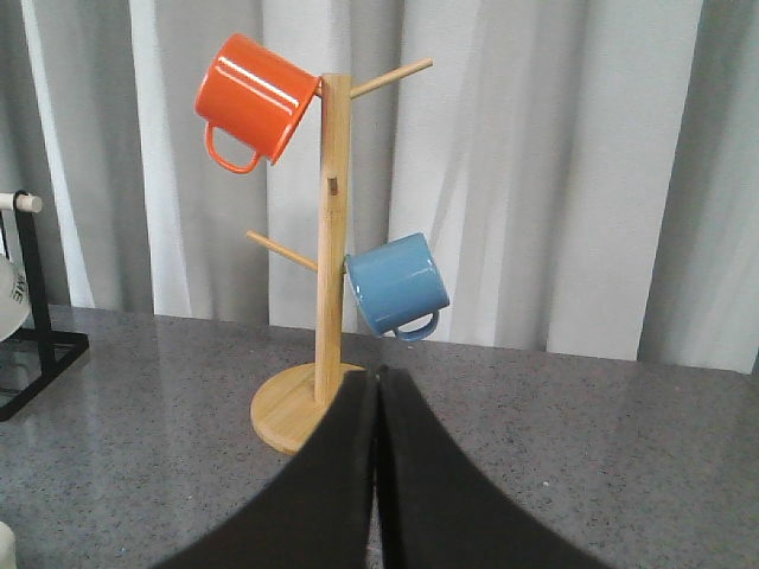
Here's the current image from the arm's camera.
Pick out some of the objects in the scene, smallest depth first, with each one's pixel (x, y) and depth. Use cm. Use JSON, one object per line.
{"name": "orange mug", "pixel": [248, 90], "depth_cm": 41.1}
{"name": "blue mug", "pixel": [397, 282], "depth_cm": 45.4}
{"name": "wooden mug tree", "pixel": [288, 407], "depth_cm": 51.4}
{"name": "white curtain", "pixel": [579, 177], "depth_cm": 57.7}
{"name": "black metal rack", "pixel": [57, 350], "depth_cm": 59.6}

